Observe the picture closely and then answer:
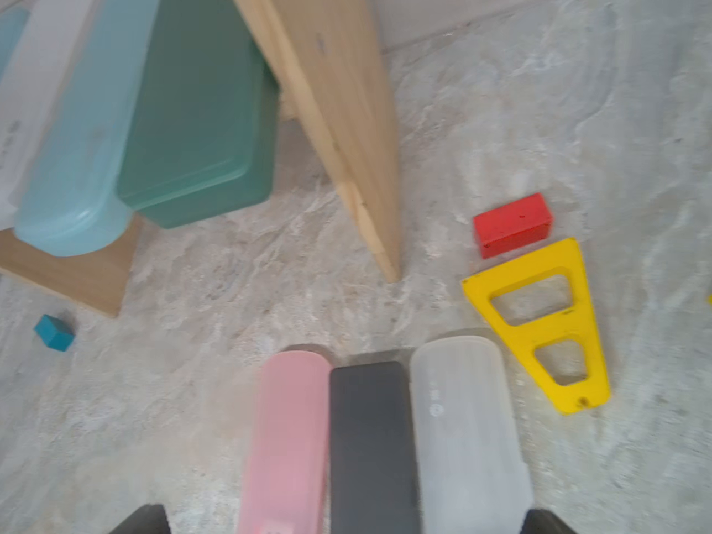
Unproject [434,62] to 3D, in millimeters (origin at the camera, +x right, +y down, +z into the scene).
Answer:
(93, -226, 483)

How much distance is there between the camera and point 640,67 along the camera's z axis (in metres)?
0.389

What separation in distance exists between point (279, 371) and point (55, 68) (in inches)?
11.11

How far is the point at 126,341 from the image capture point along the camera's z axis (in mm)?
467

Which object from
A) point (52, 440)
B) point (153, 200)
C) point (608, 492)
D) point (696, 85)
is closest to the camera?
point (153, 200)

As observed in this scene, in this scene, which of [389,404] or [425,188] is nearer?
[389,404]

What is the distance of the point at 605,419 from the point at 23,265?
1.886 ft

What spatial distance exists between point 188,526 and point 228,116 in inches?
14.30

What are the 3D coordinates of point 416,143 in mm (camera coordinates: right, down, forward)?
(67, -127, 441)

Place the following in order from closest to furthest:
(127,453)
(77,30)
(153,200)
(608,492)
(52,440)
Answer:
1. (153,200)
2. (608,492)
3. (77,30)
4. (127,453)
5. (52,440)

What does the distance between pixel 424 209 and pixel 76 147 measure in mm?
297

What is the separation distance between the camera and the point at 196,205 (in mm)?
172

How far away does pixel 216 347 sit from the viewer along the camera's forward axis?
41.6 cm

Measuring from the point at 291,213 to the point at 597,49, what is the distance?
357 mm

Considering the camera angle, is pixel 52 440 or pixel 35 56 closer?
pixel 35 56

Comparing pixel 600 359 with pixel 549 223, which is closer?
pixel 600 359

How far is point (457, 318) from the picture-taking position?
34.2 centimetres

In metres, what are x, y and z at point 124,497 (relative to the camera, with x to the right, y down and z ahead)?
(-0.254, 0.236, 0.374)

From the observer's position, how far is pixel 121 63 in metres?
0.229

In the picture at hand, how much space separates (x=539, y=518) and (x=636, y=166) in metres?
0.360

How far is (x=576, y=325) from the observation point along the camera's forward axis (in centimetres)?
29.7

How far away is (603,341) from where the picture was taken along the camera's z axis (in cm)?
29.6

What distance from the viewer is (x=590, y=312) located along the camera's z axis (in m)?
0.296
